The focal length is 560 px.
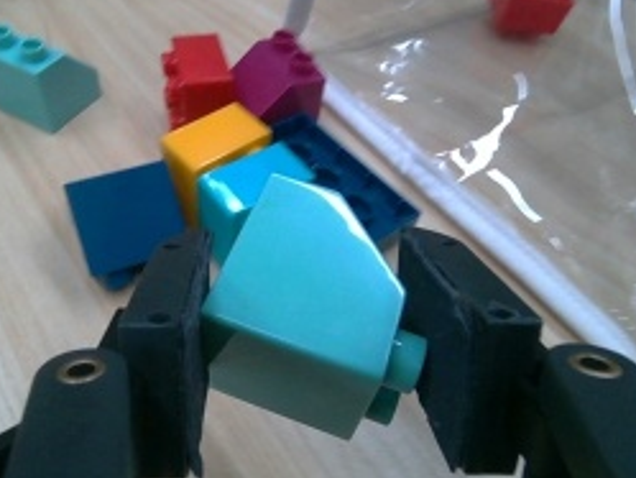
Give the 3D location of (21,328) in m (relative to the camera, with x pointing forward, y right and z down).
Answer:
(0.159, -0.089, 0.027)

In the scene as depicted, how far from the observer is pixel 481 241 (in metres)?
0.204

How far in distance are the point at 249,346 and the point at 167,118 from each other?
0.580ft

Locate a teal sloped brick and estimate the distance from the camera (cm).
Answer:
(300, 310), 7.1 cm

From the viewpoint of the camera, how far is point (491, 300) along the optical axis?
75 millimetres

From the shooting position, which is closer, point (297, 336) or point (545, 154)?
point (297, 336)

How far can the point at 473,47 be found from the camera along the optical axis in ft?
0.961

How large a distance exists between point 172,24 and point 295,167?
14.7 cm

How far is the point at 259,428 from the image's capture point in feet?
0.501

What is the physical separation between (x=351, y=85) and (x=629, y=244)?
0.425 feet

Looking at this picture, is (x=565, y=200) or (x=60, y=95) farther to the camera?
(x=565, y=200)

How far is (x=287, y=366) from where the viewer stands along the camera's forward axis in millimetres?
73

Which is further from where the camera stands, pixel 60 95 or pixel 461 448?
pixel 60 95

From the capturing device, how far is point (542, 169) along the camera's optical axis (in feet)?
0.784

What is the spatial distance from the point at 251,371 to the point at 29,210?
145mm

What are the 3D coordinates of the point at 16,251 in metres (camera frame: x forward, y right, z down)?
(0.175, -0.100, 0.004)

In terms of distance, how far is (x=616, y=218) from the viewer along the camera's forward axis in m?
0.227

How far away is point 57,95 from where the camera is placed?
20.4cm
